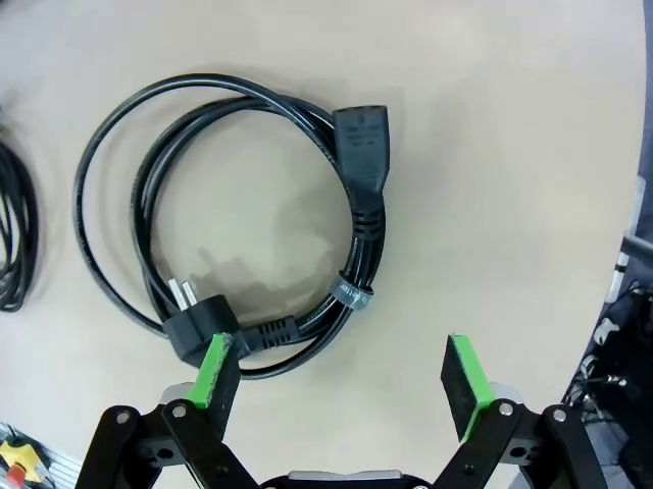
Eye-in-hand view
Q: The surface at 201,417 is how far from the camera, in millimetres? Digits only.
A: 90
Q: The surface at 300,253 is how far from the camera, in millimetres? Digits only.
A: 195
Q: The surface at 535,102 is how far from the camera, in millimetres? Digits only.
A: 168
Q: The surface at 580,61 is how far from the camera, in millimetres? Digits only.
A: 159
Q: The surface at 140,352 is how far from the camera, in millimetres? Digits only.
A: 217
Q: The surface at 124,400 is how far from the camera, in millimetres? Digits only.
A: 230
